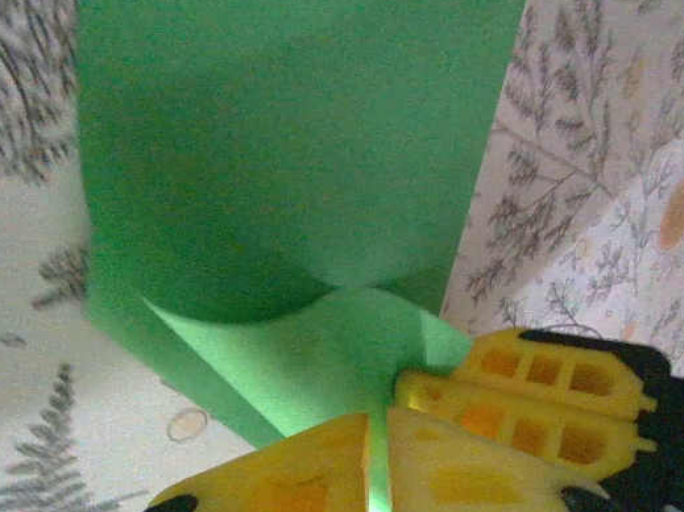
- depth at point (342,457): 2.9 in
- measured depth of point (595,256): 8.3 in
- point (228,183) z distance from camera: 4.0 in
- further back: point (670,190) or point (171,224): point (670,190)
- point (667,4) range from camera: 7.2 in
